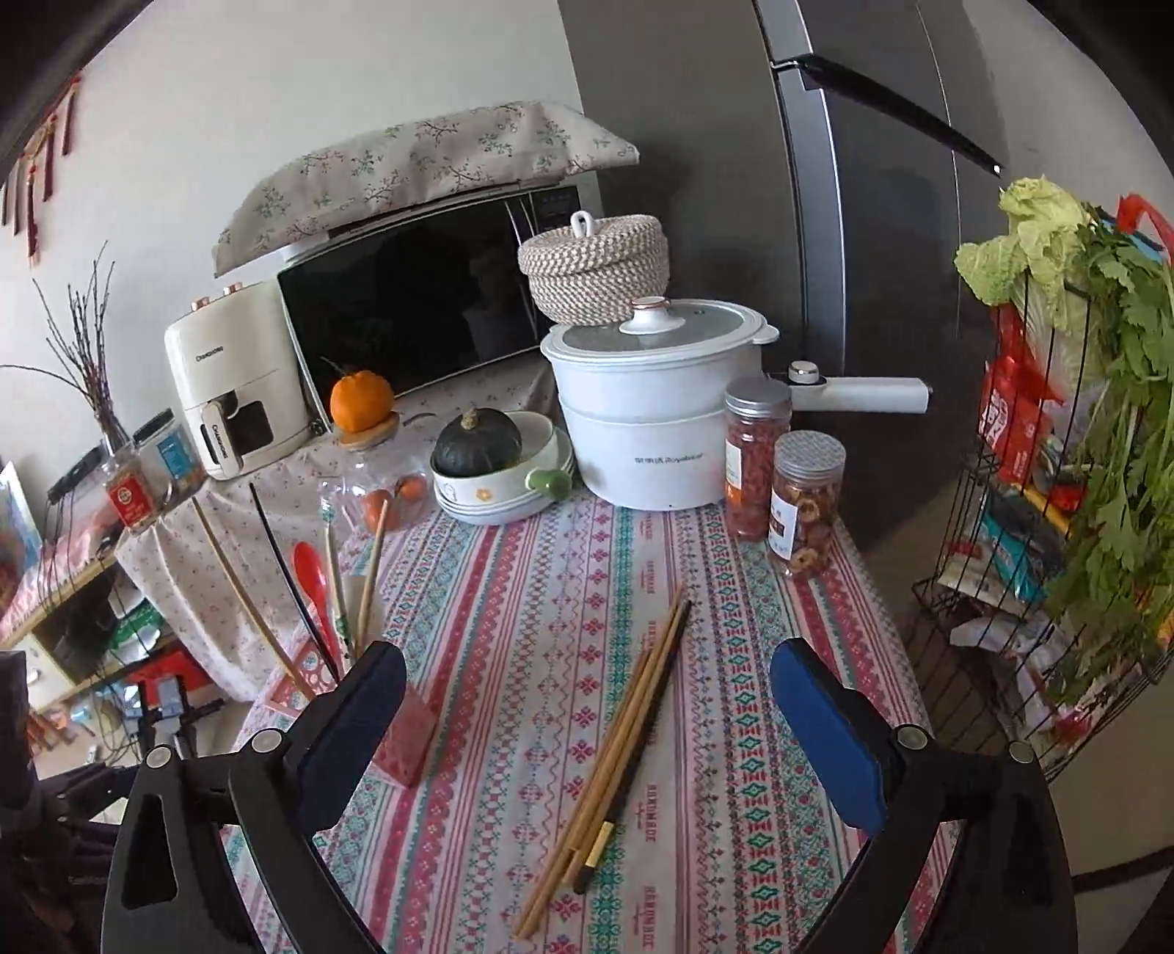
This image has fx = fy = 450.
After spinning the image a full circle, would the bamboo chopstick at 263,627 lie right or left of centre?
Left.
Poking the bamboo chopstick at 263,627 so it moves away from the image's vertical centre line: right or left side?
Right.
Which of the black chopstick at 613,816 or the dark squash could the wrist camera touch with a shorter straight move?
The black chopstick.
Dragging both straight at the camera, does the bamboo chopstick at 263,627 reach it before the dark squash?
Yes.
